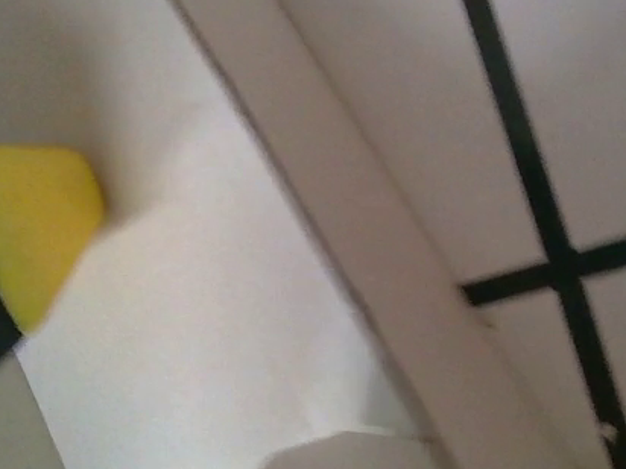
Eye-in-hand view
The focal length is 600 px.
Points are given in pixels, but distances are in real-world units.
Point (570,343) lies at a distance from point (149,273) of about 90 mm.
Along the camera's viewing axis, point (251,31) is 103 mm out.
The straight-line distance between point (335,330) and point (550,34) is 56 mm.
Between point (335,330) and point (550,34), the one more in the foreground is point (550,34).
From the viewpoint of this photo, point (266,393) is 114 mm away.
In the real scene, point (266,393) and point (15,157) are separated by 63 mm, point to point.
Measured from the camera, point (149,273) is 134 mm away.
